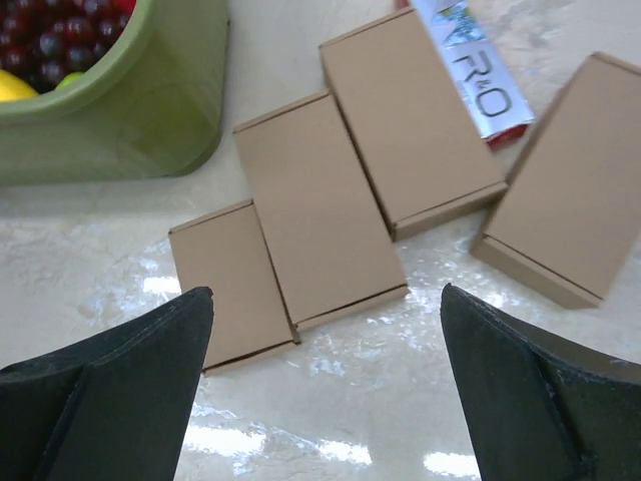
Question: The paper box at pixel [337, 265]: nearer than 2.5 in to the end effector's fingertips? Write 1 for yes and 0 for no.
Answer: 0

